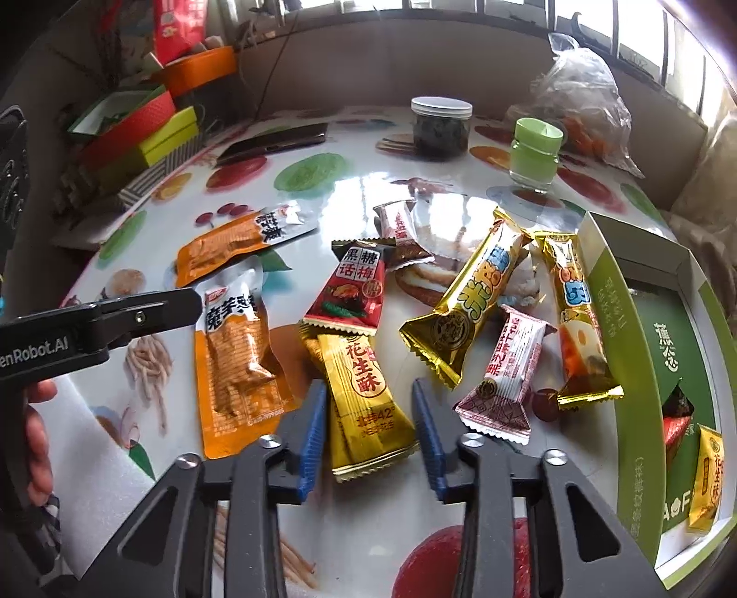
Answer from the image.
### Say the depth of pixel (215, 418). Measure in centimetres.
Approximately 12.1 cm.

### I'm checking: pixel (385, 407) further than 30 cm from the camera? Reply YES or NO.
NO.

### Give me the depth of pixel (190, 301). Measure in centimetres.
Approximately 12.0 cm.

